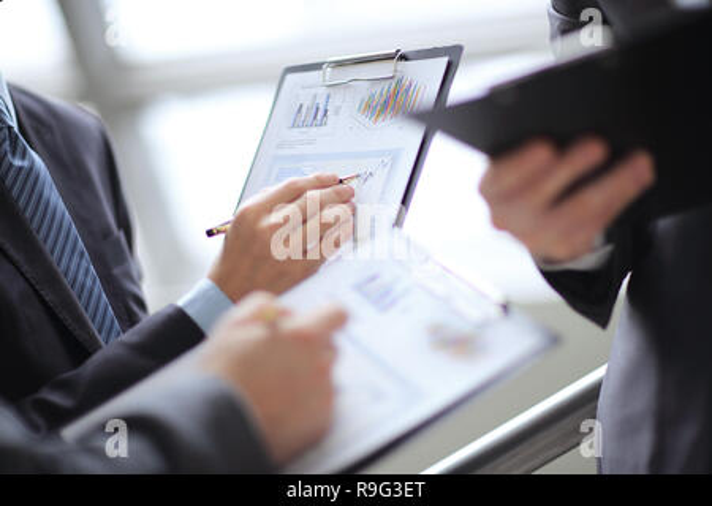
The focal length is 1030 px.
Which one is more distant from the lens: the white document at pixel column 405, row 347 or the black clipboard at pixel column 369, row 59? Answer in JSON. Answer: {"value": "black clipboard"}
Check whether the width of the black clipboard at pixel column 369, row 59 is under 1ft. Answer in JSON. Answer: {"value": true}
